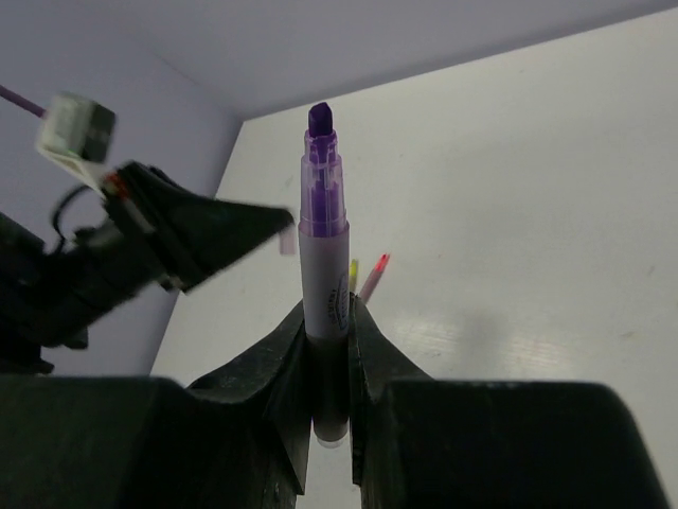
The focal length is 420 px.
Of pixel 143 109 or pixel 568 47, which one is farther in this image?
pixel 143 109

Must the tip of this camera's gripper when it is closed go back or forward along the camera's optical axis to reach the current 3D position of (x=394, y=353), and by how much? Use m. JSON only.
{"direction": "back", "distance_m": 0.057}

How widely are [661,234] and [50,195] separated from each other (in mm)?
895

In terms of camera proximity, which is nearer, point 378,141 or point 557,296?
point 557,296

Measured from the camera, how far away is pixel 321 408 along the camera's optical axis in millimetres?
120

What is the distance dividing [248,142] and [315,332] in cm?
89.6

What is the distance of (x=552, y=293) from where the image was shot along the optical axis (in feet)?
1.380

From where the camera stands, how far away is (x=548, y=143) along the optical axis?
1.572 ft

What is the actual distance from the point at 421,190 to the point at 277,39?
0.372 m

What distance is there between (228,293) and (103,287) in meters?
0.483

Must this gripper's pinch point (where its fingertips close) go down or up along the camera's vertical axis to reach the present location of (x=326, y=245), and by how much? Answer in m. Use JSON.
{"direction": "up", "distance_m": 0.020}

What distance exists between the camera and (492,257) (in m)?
0.474

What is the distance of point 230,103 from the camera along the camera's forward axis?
3.132 ft

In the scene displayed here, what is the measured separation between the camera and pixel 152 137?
2.826 feet

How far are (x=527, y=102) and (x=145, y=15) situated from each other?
2.195 feet

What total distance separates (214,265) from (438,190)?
34.2cm

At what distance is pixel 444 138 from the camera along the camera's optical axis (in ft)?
1.900

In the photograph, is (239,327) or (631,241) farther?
(239,327)

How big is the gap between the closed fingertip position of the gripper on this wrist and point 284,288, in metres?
0.542

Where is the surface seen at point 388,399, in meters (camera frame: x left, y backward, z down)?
(-0.003, -0.036, 0.013)

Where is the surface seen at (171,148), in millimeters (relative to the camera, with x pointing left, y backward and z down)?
(381, -894, -222)

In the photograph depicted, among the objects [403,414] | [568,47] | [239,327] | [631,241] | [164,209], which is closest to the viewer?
[403,414]

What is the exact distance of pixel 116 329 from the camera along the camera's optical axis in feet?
2.712

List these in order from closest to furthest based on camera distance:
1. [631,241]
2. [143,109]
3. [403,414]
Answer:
[403,414], [631,241], [143,109]

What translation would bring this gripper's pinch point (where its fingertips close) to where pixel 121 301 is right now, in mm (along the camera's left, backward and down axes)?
(166, -164, 19)

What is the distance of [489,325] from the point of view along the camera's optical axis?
449 mm

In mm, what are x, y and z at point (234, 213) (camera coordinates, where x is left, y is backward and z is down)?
(86, -315, -29)
